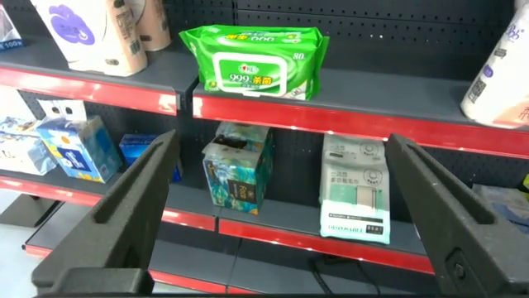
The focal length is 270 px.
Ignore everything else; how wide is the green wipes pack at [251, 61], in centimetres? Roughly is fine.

about 11 cm

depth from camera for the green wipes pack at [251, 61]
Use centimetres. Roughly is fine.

about 40 cm

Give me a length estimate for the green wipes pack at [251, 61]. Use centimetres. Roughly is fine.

about 19 cm

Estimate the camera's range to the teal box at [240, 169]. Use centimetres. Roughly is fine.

about 62 cm

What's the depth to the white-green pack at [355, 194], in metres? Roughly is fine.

about 0.70 m

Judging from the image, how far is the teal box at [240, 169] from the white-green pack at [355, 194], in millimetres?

about 307 mm

